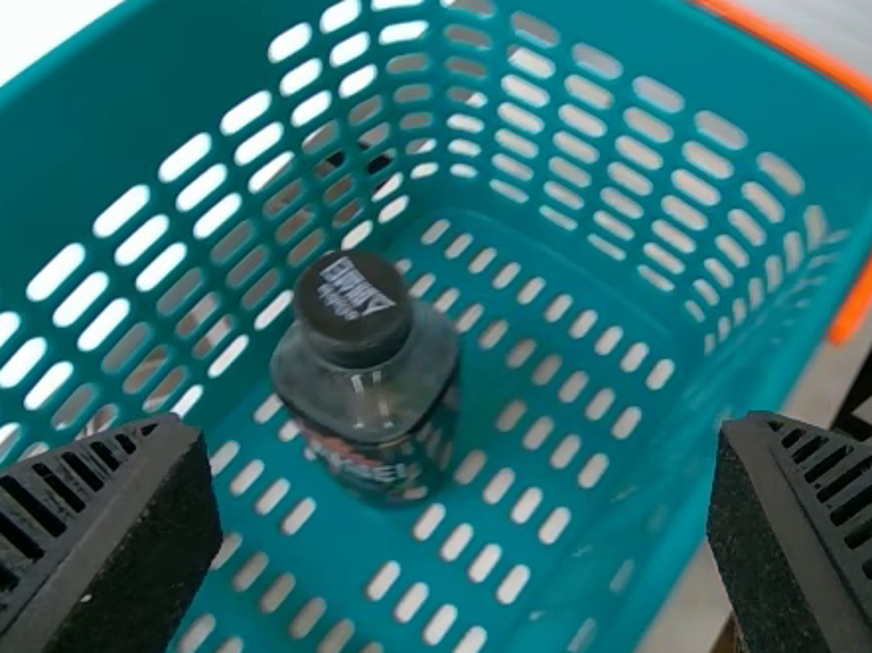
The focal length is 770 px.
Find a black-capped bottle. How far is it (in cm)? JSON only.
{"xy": [363, 369], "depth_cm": 27.3}
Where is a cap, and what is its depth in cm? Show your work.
Pixel: (354, 314)
Edges: (325, 255), (384, 359)
Size in the image = √((384 - 325)² + (359 - 255)²) = 120 px
Physical size ≈ 4.3 cm
Depth = focal length × physical size / size in the image = 770 × 4.3 / 120 = 27.6 cm
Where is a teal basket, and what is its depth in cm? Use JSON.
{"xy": [640, 200], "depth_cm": 40.7}
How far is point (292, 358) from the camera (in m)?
0.292
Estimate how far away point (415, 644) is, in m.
0.375
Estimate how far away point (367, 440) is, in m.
0.291
